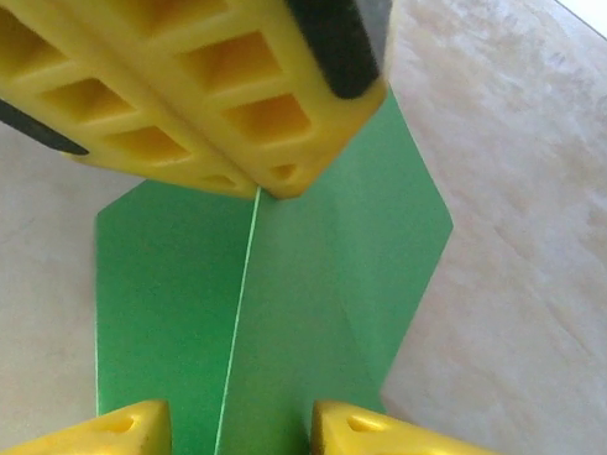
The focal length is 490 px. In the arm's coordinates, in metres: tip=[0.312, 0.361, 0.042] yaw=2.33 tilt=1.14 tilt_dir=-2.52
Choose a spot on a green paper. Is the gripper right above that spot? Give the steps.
Green paper: pixel (296, 351)
Spot straight below the gripper: (243, 426)
Gap right in the image: about 0.009 m
Gap up in the image: about 0.012 m
Image right, in the arm's axes = (cos(yaw), sin(yaw)) = (cos(2.33), sin(2.33)) = (-0.688, 0.725)
Image up, in the arm's axes = (-sin(yaw), cos(yaw)) = (-0.725, -0.688)
Move = gap right * image right + gap up * image up = 0.009 * (-0.688, 0.725) + 0.012 * (-0.725, -0.688) = (-0.015, -0.002) m
Target = tip + move = (0.312, 0.361) + (-0.015, -0.002) = (0.297, 0.359) m
Length of the move = sqrt((-0.015)^2 + (-0.002)^2) = 0.015 m
Lined up (within 0.02 m)? 0.015 < 0.02, so yes
